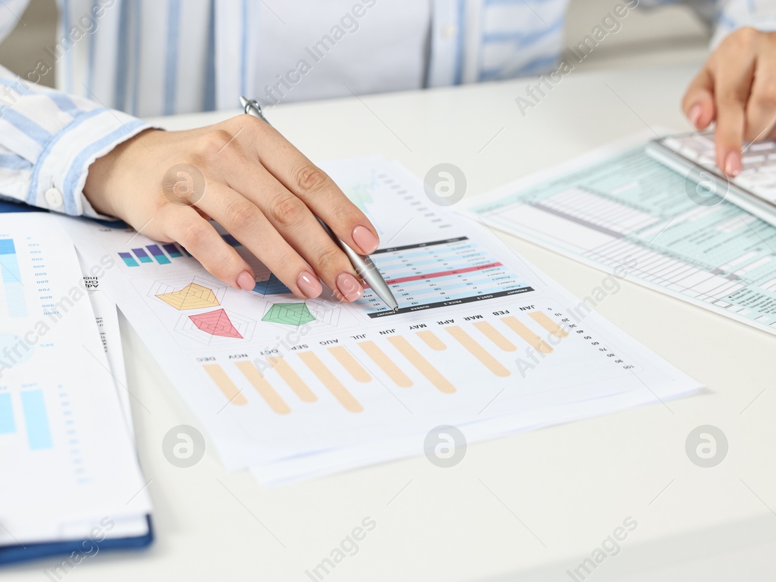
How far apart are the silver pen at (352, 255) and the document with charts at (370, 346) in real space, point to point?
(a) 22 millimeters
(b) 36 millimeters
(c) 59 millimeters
c
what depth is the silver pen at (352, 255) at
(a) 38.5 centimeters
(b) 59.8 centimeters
b
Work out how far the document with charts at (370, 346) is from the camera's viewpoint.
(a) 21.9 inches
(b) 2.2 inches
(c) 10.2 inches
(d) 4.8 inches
a
